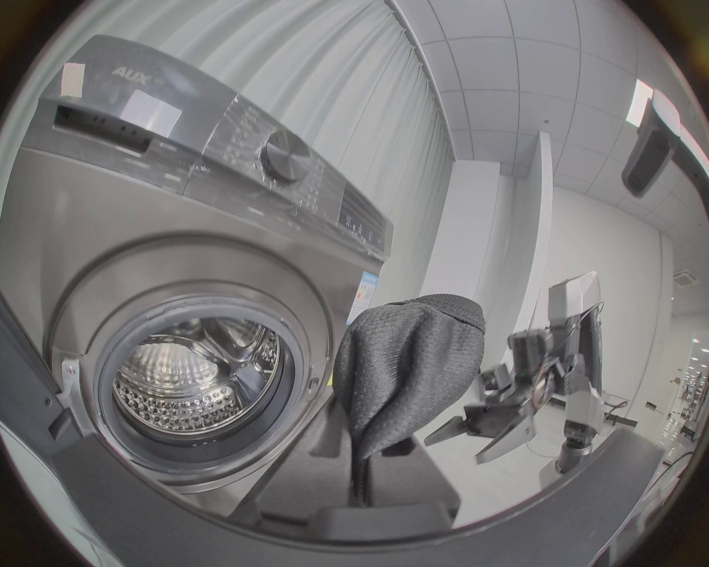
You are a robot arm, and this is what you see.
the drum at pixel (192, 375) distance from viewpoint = 39 cm
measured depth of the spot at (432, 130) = 162 cm
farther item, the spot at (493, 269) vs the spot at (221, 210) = the spot at (493, 269)
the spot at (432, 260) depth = 237 cm
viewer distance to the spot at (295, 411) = 33 cm
